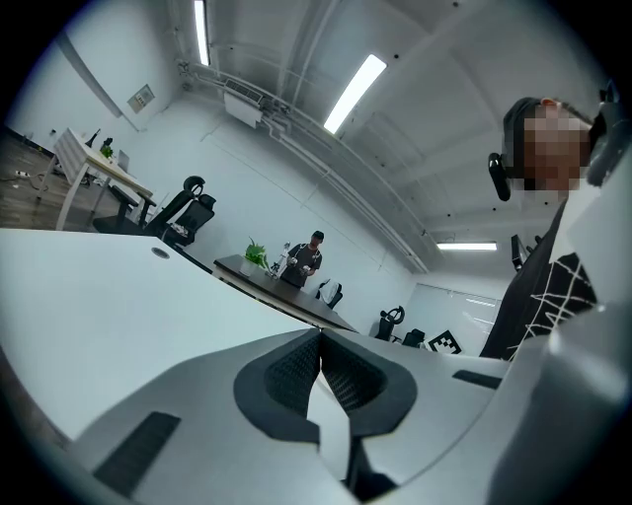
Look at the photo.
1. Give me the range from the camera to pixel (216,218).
247 cm
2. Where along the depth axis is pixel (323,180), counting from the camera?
318 cm
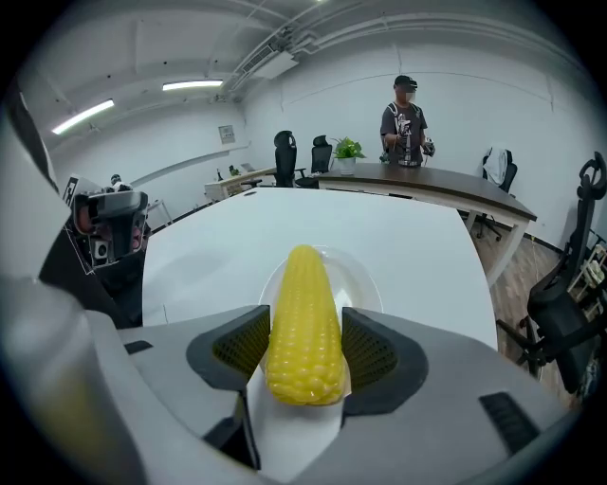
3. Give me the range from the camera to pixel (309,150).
300 cm
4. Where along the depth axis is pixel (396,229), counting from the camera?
26 cm
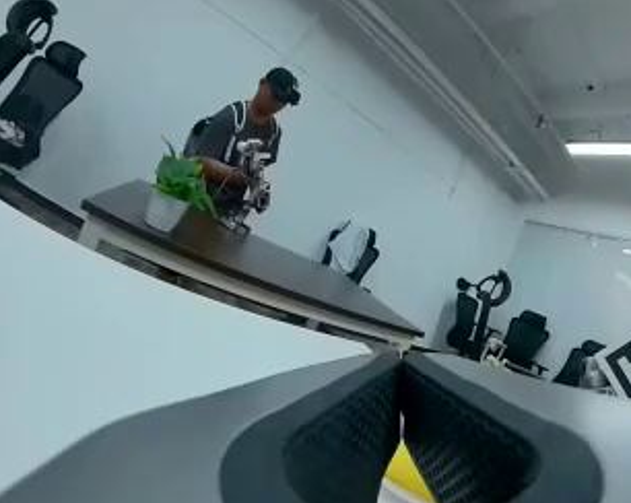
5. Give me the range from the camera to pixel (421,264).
359 cm
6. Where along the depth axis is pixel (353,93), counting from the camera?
287 cm
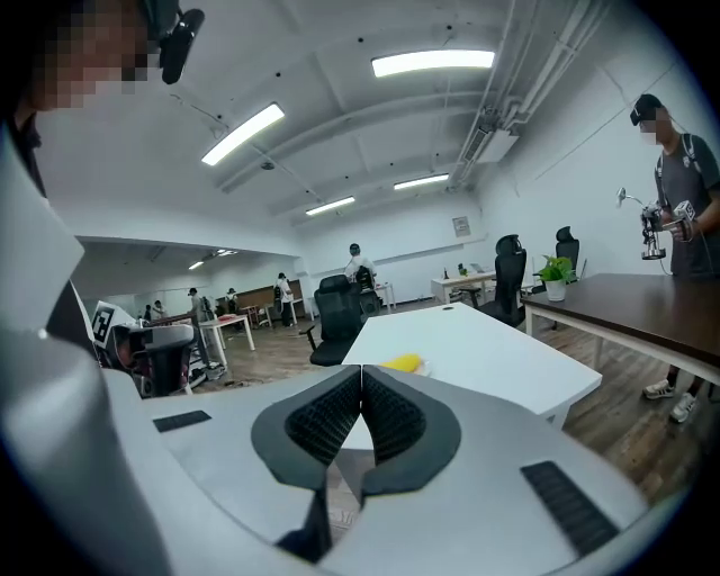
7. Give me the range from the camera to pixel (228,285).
550 cm
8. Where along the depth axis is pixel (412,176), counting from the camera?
377 cm
